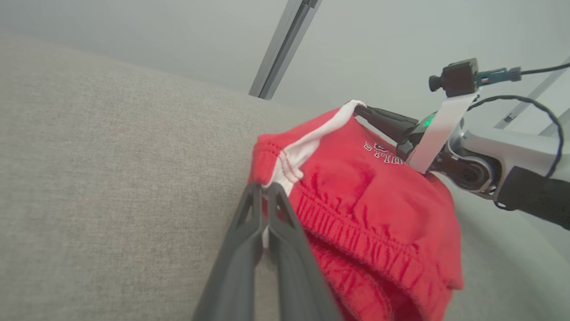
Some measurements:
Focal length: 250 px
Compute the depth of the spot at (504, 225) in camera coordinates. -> 42.9 cm.
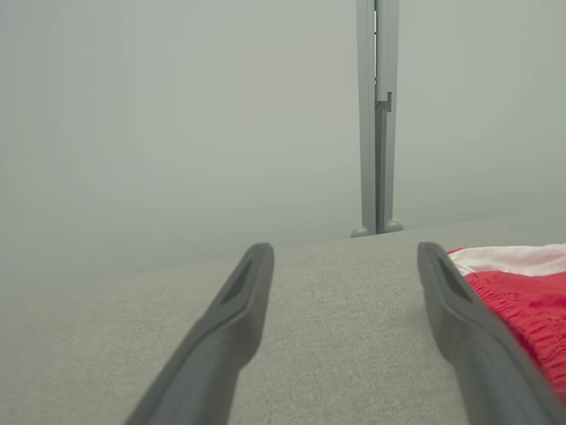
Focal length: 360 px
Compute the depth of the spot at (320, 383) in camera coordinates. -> 23.3 cm.
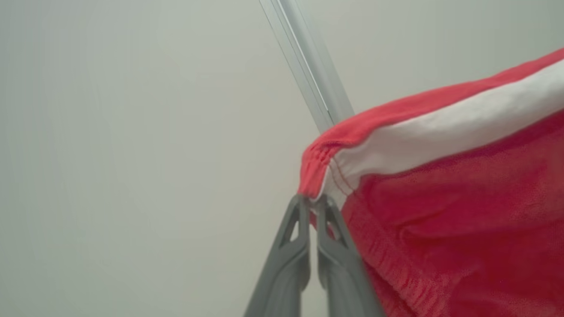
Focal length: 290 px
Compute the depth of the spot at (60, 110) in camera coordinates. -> 39.9 cm.
